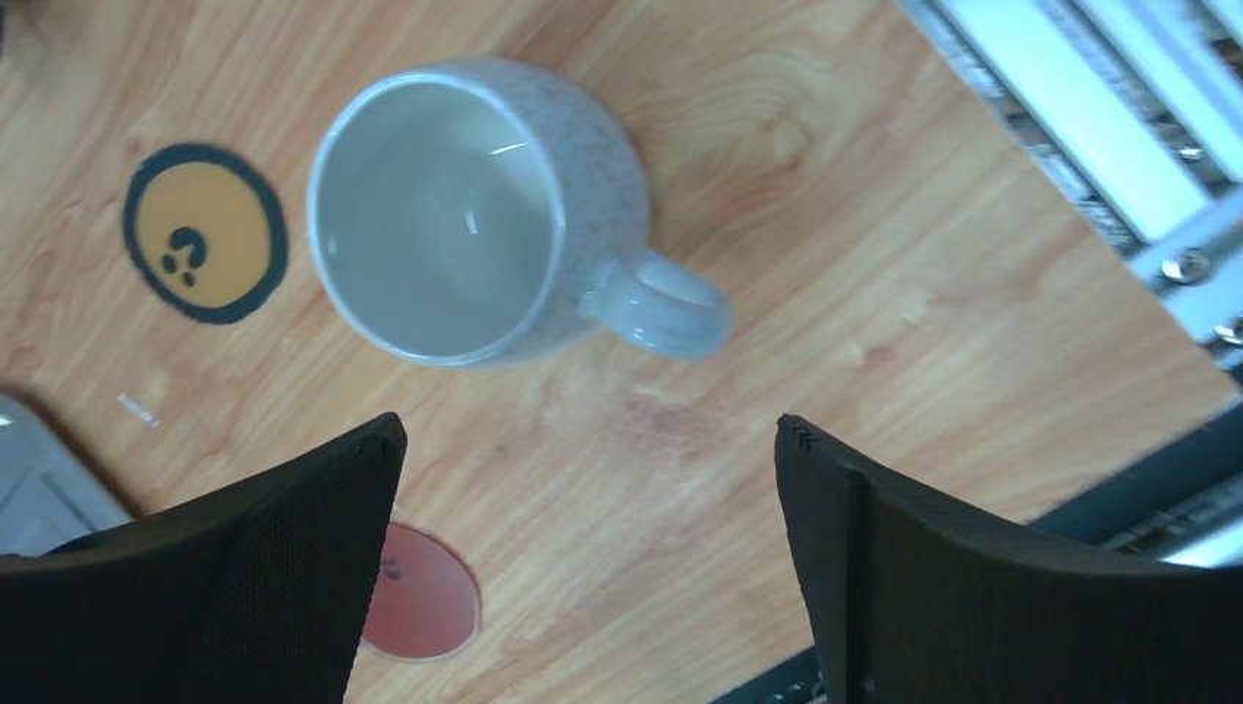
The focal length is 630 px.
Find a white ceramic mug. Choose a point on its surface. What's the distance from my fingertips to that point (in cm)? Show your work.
Where the fingertips would meet: at (590, 431), depth ≈ 14.9 cm
White ceramic mug: at (477, 191), depth ≈ 24.6 cm
Ahead = object depth - fingertip depth = 24.6 - 14.9 = 9.7 cm
Right of the fingertips ≈ -4.8 cm
Down from the fingertips ≈ -8.1 cm
Straight-line distance = sqrt(ahead^2 + right^2 + down^2) = sqrt(9.7^2 + (-4.8)^2 + (-8.1)^2) = 13.5 cm
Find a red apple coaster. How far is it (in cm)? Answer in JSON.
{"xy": [421, 627], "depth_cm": 31.7}
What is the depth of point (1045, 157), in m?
0.21
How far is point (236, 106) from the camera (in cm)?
27.0
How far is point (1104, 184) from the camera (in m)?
0.21
